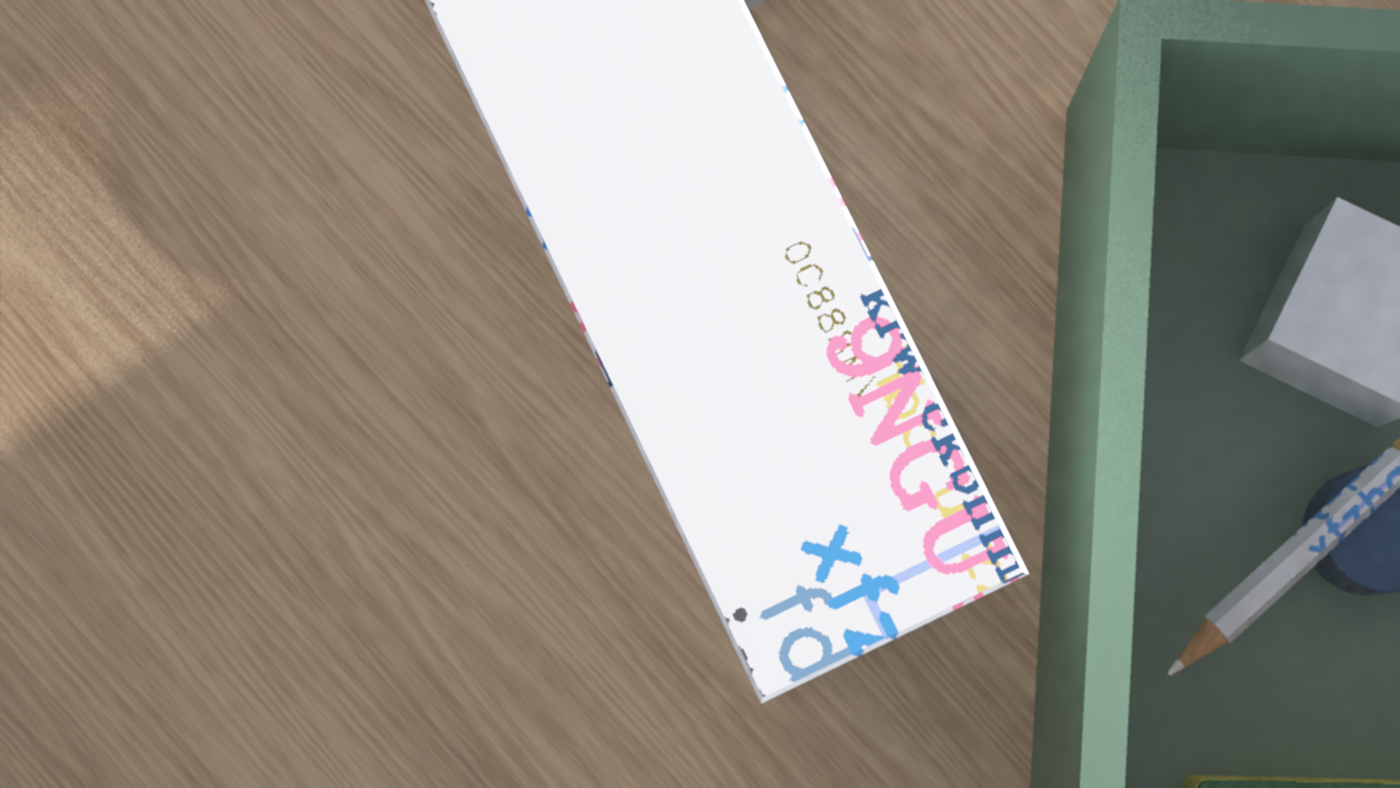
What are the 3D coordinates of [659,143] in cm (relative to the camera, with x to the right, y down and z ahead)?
(-0.7, -4.6, 43.0)

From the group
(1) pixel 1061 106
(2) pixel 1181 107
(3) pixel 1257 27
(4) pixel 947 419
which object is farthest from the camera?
(1) pixel 1061 106

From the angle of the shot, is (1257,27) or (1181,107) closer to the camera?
(1257,27)

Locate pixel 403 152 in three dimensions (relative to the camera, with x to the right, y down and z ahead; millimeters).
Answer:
(-89, -72, 701)

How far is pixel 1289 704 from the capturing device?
26.29 inches

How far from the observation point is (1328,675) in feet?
2.193

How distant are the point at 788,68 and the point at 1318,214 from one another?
0.524 ft

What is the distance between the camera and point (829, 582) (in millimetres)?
420

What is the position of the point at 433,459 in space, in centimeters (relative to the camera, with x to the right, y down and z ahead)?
(-7.8, 1.9, 69.0)

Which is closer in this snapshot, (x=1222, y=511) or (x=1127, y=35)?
(x=1127, y=35)

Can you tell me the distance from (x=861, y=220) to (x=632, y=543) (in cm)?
11.7

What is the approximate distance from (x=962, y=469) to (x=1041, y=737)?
0.246 m

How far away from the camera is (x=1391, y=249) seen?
638 mm

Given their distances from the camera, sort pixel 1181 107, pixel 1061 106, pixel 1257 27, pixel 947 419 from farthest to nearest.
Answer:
pixel 1061 106
pixel 1181 107
pixel 1257 27
pixel 947 419

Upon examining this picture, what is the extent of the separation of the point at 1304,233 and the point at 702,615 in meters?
0.205

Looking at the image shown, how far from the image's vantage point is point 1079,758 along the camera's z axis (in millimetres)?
557

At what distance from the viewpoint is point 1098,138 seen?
1.978 feet

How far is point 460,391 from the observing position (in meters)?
0.692

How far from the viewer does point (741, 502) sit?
422 mm

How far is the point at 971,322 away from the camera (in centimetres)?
68.8

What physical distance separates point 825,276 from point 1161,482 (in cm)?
27.8
